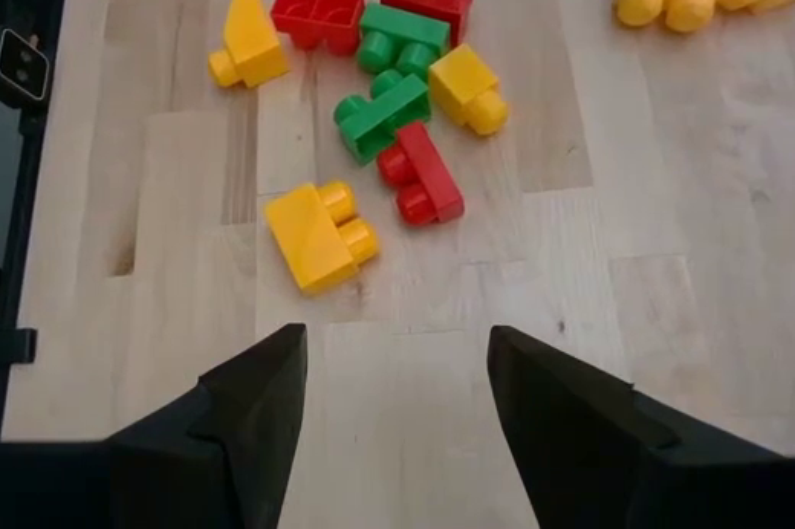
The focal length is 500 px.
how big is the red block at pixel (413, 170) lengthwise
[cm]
6.3

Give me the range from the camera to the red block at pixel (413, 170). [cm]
32.3

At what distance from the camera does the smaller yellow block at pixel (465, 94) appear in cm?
32.8

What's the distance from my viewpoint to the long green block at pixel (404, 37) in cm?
34.7

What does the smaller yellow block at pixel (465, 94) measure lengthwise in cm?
6.1

